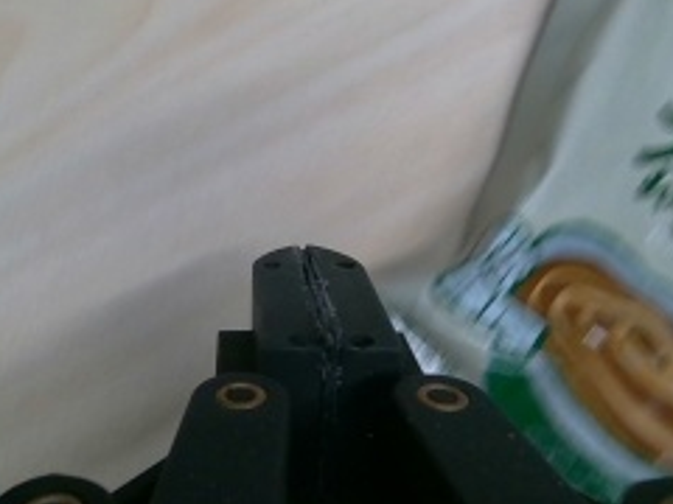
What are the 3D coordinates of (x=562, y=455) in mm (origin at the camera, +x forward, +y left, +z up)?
(137, -47, -43)

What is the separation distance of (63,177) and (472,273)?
0.10 metres

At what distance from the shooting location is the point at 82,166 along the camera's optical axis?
0.447 ft

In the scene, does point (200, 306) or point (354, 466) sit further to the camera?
point (200, 306)

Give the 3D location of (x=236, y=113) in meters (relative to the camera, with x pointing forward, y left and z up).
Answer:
(0.146, 0.024, 0.034)

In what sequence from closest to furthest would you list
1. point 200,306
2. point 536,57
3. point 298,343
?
point 298,343 → point 200,306 → point 536,57

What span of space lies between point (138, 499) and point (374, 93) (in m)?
0.12

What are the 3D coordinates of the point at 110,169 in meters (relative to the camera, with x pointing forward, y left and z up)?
(0.137, 0.053, 0.019)

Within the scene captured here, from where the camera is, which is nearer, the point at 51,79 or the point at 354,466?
the point at 354,466

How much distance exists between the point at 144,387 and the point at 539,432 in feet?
0.28

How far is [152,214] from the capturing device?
0.14 m

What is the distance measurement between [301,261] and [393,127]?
63mm

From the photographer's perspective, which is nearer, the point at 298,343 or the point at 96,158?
the point at 298,343

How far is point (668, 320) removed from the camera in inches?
5.84

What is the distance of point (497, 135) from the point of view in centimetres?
15.4

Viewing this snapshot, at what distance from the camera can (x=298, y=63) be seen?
0.15 meters

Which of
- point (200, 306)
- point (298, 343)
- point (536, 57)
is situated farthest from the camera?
point (536, 57)

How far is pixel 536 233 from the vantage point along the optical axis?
0.15m

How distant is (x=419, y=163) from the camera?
5.88 inches

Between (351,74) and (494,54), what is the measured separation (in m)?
0.04

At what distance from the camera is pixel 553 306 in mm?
145

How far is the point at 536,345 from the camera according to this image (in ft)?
0.47

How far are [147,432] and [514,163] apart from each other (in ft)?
0.34
